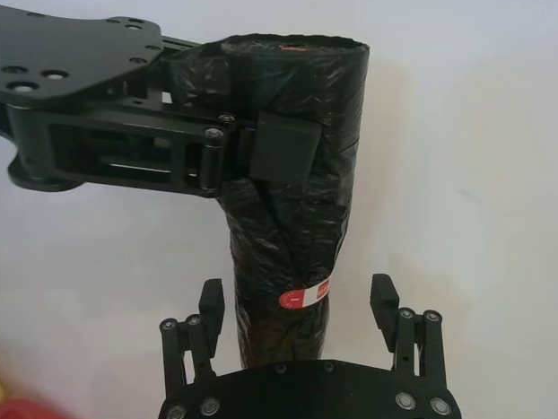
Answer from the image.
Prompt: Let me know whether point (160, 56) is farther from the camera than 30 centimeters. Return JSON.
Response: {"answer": false}

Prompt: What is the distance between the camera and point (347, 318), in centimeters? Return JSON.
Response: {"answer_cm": 21.3}

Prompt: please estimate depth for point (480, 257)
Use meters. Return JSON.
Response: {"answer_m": 0.180}

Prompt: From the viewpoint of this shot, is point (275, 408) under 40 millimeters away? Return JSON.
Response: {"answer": false}

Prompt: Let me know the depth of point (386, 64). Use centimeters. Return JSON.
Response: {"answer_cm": 17.0}

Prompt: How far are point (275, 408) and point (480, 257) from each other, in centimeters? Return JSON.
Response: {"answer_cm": 13.6}

